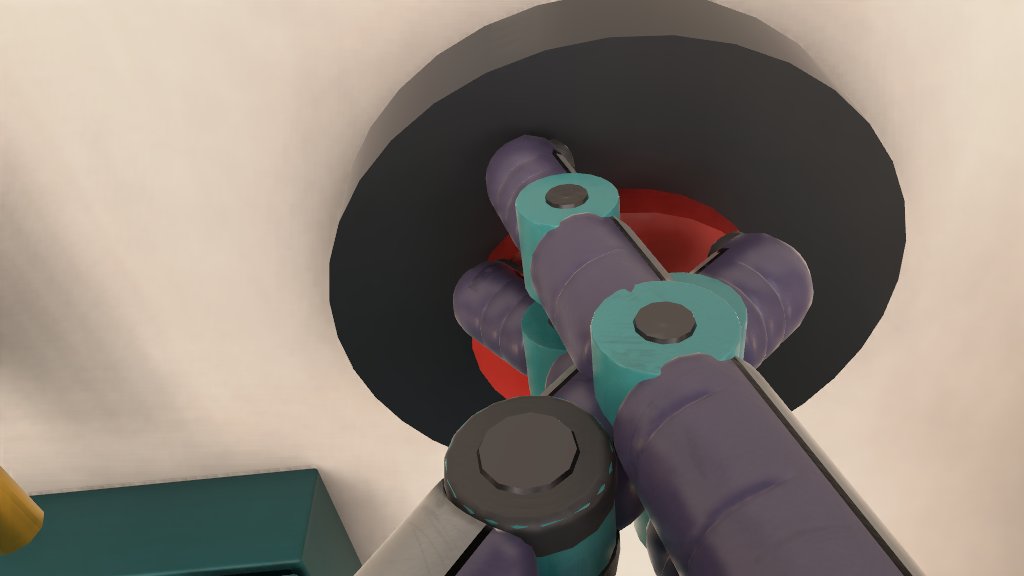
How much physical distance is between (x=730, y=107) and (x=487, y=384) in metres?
0.07

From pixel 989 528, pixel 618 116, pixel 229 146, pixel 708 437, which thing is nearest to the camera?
pixel 708 437

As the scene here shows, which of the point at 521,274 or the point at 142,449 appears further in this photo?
the point at 142,449

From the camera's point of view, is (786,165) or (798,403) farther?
(798,403)

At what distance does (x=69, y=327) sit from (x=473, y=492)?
0.14m

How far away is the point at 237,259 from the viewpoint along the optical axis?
158 mm

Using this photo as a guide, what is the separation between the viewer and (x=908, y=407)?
200 millimetres

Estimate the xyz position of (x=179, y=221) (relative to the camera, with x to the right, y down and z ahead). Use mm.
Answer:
(-67, -13, 151)

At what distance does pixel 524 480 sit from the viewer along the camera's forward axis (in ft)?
0.23

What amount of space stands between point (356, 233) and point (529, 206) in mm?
47

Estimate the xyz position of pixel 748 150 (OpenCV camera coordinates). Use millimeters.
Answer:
(39, -23, 124)

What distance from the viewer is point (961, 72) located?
0.447 ft

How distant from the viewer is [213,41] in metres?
0.13

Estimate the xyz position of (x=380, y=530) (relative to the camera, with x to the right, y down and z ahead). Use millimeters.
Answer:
(-40, 74, 228)

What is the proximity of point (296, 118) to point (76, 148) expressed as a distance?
42 mm

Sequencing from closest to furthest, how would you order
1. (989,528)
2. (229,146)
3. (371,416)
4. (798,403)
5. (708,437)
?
(708,437) < (229,146) < (798,403) < (371,416) < (989,528)

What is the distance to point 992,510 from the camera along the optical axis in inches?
9.26

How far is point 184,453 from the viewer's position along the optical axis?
200 millimetres

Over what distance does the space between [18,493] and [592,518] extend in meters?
0.14

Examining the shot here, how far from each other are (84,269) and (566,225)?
117mm

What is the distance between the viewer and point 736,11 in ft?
0.42

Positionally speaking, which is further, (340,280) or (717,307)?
(340,280)

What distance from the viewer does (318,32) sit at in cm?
12.7
